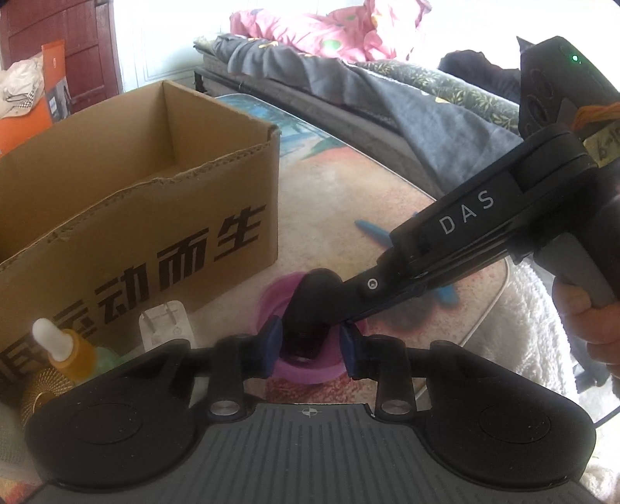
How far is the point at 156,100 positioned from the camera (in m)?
0.246

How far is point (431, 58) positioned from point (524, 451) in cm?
86.3

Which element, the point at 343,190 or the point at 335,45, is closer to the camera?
the point at 343,190

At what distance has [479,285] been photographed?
227mm

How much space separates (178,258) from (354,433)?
0.130 metres

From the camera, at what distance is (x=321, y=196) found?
0.290m

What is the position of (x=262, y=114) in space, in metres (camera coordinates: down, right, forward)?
(-0.234, -0.082, 0.437)

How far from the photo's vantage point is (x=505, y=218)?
2.89 inches

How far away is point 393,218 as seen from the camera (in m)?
0.276

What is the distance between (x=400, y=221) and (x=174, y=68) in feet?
6.531

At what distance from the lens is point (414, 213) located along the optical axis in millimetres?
286

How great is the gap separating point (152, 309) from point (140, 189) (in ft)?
0.215

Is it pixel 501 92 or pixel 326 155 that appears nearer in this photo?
pixel 326 155

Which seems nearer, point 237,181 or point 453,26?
point 237,181

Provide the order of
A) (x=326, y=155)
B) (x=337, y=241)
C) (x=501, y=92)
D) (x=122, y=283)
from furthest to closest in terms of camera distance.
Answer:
(x=501, y=92)
(x=326, y=155)
(x=337, y=241)
(x=122, y=283)

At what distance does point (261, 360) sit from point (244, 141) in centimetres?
13.5

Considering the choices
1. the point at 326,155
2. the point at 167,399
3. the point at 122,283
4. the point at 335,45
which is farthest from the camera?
the point at 335,45

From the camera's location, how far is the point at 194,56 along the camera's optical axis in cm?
151.3

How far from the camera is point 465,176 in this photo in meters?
0.329

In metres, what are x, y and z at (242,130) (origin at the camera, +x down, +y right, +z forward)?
(-0.078, -0.043, 0.165)

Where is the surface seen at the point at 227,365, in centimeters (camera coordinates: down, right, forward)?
(3.2, -2.5, 7.9)

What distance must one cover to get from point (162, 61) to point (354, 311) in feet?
6.786

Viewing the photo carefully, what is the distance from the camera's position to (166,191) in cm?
11.6
